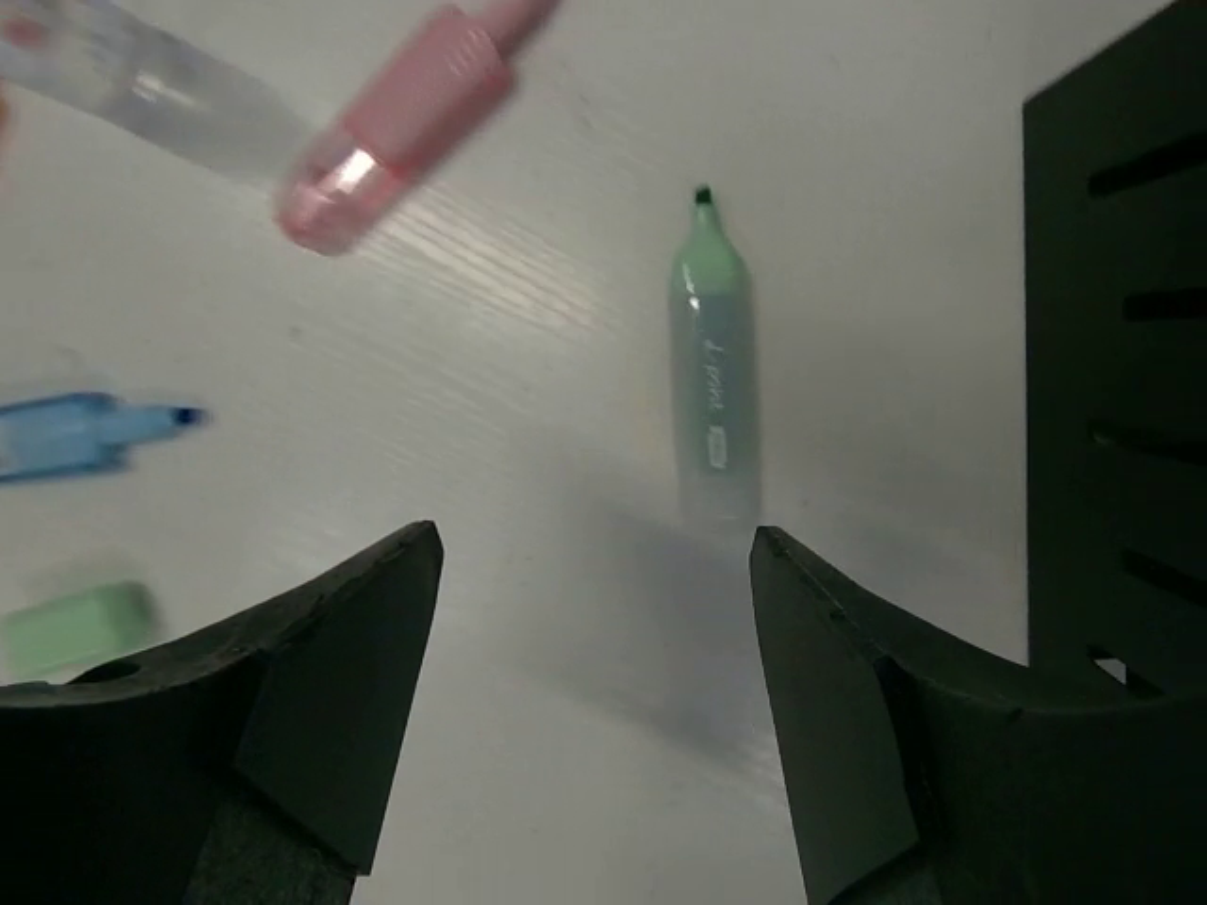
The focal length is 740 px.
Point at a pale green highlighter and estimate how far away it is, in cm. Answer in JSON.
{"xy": [711, 378], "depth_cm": 22.7}
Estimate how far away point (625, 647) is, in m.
0.246
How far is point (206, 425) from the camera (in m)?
0.242
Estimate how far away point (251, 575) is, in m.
0.249
